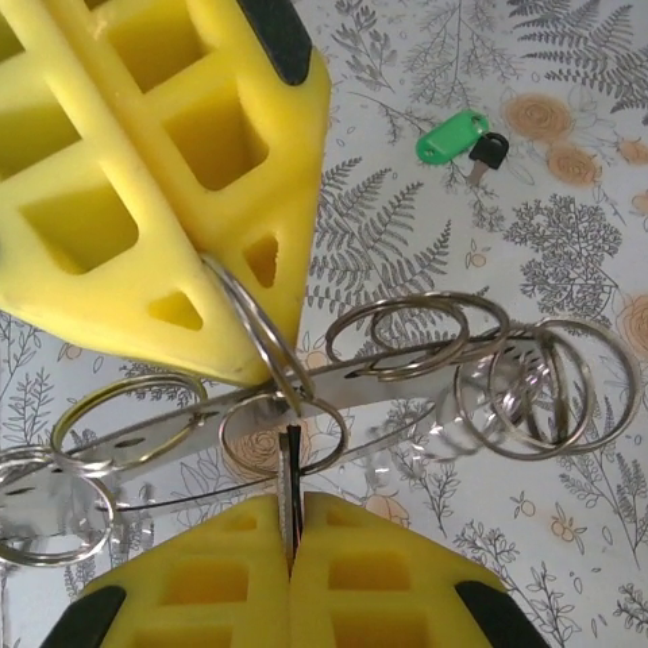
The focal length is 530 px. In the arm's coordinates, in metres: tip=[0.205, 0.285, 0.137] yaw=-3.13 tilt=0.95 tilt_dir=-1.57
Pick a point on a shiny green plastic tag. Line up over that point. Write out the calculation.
Shiny green plastic tag: at (442, 145)
Going straight down, the gripper lands at: (286, 575)
Error right in the image ≈ 0.094 m
Error up in the image ≈ 0.219 m
Image right, in the arm's axes = (cos(yaw), sin(yaw)) = (cos(-3.13), sin(-3.13)) = (-1.000, -0.012)
Image up, in the arm's axes = (-sin(yaw), cos(yaw)) = (0.012, -1.000)
Move = error right · image right + error up · image up = 0.094 · (-1.000, -0.012) + 0.219 · (0.012, -1.000) = (-0.091, -0.220) m
Goal = tip + move = (0.205, 0.285) + (-0.091, -0.220) = (0.114, 0.065) m
Distance to move = √((-0.091)² + (-0.220)²) = 0.238 m
Lined up before moving (within 0.02 m)? 0.238 ≥ 0.02, so no
